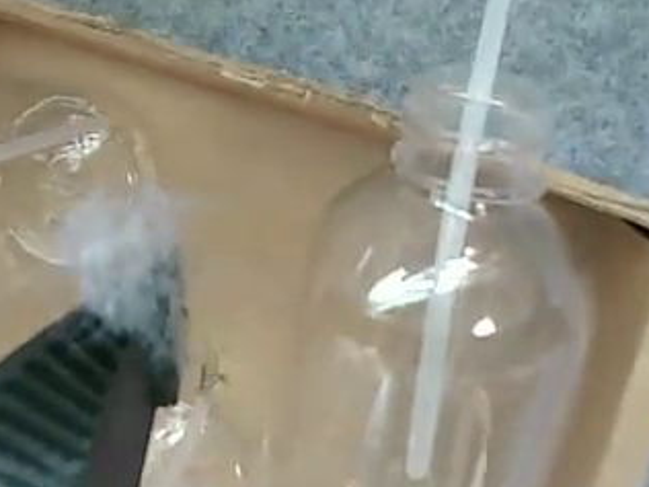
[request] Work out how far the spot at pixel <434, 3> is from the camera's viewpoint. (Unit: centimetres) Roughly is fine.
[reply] 17 cm
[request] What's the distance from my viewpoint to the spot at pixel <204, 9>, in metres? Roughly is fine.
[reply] 0.18 m
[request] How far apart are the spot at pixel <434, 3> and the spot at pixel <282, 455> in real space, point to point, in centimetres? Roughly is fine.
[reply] 9 cm
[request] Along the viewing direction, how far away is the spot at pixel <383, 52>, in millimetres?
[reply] 174 mm
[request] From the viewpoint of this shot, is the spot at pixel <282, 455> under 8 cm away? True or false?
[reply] false
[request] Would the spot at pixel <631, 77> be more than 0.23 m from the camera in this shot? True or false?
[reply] false
